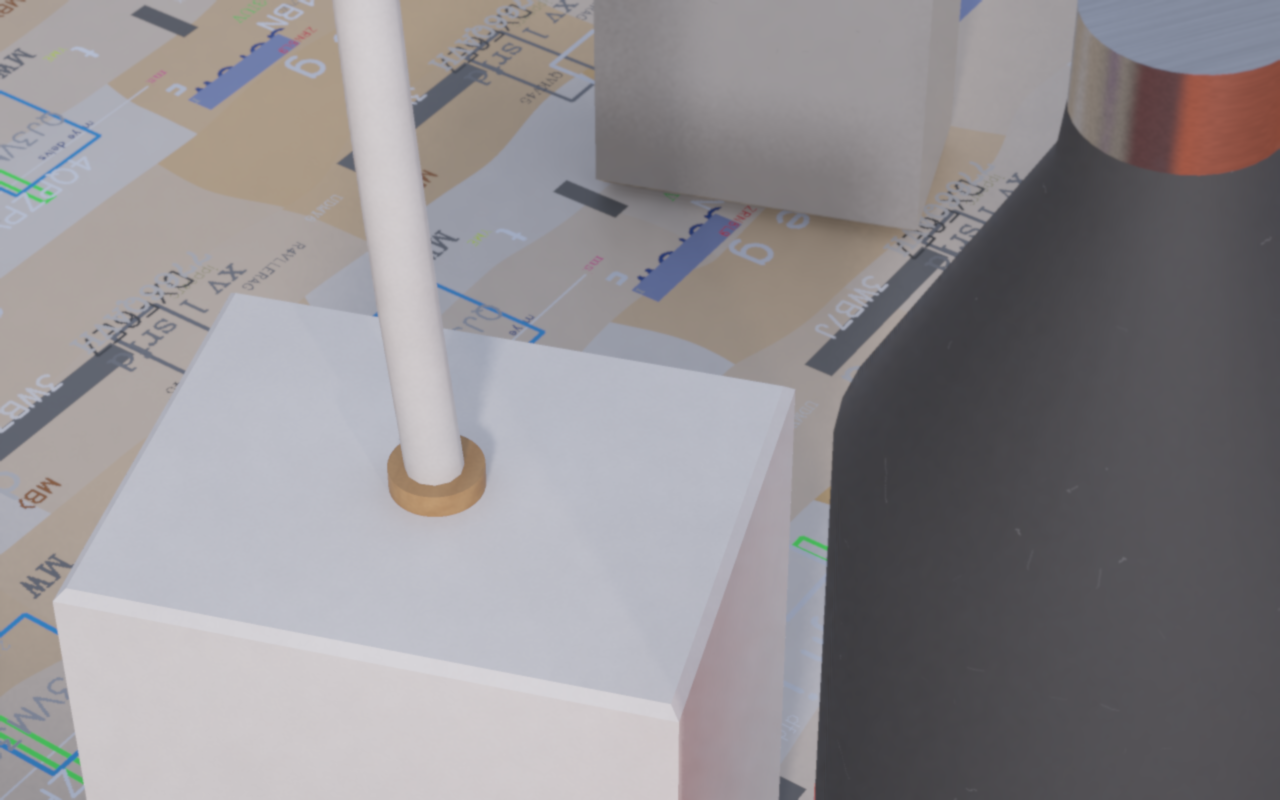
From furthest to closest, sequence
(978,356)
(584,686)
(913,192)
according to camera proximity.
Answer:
(913,192), (584,686), (978,356)

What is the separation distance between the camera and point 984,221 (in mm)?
891

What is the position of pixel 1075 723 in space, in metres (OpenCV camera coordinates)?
(0.061, 0.045, 0.440)

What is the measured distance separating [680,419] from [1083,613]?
0.192m

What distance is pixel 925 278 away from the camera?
2.859ft

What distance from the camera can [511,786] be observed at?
57.8cm

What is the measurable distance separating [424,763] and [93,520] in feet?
0.791

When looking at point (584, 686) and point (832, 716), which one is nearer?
point (832, 716)

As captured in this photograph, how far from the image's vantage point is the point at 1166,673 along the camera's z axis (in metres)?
0.431

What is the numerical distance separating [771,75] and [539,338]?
9.6 centimetres

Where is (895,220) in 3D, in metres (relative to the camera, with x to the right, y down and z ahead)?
(0.071, -0.050, 0.880)

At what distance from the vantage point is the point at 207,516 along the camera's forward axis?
59.3cm

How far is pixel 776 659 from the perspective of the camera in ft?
2.170

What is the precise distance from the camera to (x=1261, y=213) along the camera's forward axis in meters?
0.420

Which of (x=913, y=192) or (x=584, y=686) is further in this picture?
(x=913, y=192)

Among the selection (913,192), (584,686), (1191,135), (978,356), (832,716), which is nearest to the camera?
(1191,135)

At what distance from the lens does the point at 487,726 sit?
570mm

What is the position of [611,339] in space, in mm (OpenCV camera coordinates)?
(-8, -16, 852)

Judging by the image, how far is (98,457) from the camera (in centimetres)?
81.6

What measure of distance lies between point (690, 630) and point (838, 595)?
10.4cm

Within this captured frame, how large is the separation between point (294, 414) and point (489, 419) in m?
0.038

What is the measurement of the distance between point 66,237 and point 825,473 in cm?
23.0
